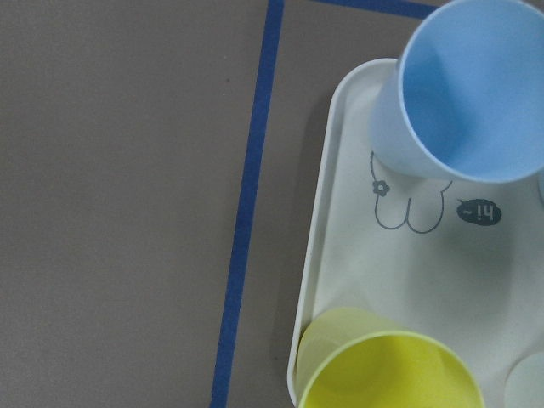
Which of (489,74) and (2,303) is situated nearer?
(489,74)

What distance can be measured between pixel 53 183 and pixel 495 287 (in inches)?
10.77

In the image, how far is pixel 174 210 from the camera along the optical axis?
0.773 ft

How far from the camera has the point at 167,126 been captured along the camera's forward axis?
0.236m

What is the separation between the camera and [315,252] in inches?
9.22

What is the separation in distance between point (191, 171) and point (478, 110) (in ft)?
0.547

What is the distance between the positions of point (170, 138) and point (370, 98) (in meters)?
0.123

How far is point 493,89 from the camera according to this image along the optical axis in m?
0.204

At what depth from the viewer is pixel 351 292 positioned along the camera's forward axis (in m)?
0.238

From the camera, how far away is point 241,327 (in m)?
0.236

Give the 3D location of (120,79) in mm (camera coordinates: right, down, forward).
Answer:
(-91, -76, 236)

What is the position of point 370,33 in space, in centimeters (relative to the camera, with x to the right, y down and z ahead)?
(6.0, -10.6, 24.3)

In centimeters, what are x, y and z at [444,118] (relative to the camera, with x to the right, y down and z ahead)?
(10.4, -5.3, 23.8)

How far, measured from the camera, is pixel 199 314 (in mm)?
235

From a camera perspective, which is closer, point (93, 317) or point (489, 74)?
point (489, 74)

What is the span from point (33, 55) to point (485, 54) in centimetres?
25.0

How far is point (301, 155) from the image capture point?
24.0cm

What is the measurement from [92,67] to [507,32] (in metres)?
0.220

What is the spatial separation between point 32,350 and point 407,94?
26.9cm

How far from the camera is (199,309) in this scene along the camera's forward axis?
23.5 cm

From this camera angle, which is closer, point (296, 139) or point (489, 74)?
point (489, 74)
